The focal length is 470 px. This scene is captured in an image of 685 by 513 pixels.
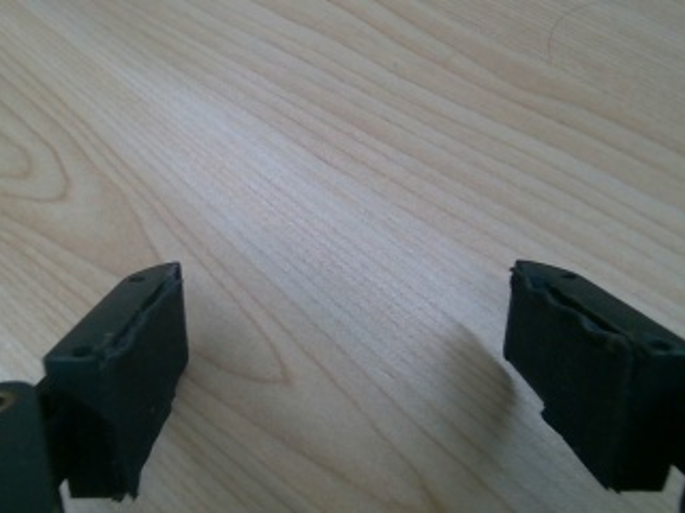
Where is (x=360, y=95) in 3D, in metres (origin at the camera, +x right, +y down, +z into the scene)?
(0.006, -0.052, 0.150)

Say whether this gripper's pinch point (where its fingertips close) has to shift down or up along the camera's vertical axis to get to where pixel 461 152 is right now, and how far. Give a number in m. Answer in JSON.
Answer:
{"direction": "up", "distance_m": 0.038}

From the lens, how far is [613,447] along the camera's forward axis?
0.068 metres

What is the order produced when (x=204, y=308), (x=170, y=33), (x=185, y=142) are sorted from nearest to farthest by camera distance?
1. (x=204, y=308)
2. (x=185, y=142)
3. (x=170, y=33)

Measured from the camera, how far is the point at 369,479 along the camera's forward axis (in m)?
0.097

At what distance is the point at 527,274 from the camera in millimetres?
87

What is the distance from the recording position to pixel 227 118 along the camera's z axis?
0.455 feet

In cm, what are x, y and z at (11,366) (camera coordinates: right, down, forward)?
(-7.3, 2.4, 9.7)

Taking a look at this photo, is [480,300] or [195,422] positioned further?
[480,300]

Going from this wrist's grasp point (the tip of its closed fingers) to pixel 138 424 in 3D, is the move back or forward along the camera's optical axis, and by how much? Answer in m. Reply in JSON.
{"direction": "back", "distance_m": 0.046}

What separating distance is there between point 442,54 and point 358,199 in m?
0.071

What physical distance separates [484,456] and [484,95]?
0.112 m

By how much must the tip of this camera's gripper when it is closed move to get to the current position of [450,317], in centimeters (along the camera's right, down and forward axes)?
(2.6, 0.9, 0.5)

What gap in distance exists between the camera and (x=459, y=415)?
0.106 metres

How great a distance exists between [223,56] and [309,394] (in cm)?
11.3

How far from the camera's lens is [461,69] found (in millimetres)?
161

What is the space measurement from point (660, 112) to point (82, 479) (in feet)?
0.627

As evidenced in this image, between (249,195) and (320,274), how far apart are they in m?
0.030

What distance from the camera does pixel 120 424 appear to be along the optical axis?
6.1 centimetres

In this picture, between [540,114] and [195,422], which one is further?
[540,114]

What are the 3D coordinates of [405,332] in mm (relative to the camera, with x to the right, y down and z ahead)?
(15, 18, 114)

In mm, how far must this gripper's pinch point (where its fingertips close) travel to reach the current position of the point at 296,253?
16

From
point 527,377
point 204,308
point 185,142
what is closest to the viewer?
point 527,377

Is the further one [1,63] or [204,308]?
[1,63]

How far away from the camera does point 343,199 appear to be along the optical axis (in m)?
0.130

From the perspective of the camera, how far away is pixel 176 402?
0.100 m

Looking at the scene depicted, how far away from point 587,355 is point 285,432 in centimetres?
6.1
